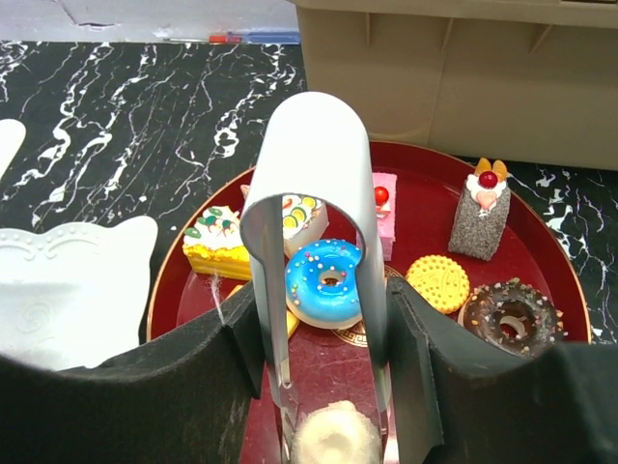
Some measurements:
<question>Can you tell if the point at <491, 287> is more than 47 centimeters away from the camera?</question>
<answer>No.</answer>
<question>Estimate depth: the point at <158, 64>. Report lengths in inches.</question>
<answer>~20.5 inches.</answer>
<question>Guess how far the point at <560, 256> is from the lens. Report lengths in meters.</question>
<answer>~0.295 meters.</answer>
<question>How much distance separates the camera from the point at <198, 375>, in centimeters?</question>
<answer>~7.8 centimeters.</answer>
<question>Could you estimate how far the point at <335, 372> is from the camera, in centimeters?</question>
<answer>~28.0 centimeters.</answer>
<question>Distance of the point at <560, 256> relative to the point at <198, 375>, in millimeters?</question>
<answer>~301 millimeters.</answer>
